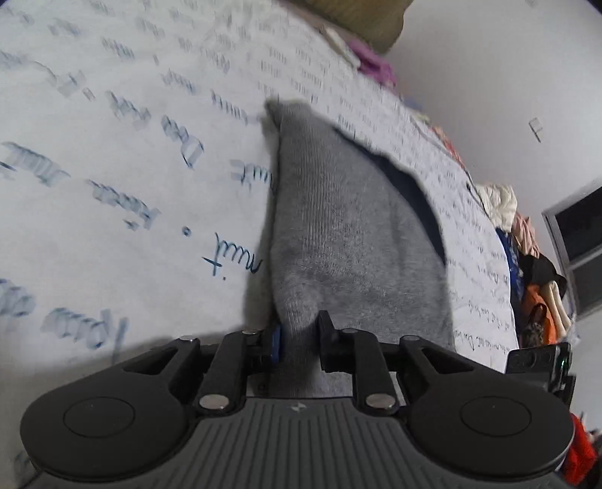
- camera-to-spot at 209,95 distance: 20 cm.
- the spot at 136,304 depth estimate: 11 cm.
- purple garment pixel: 373,63
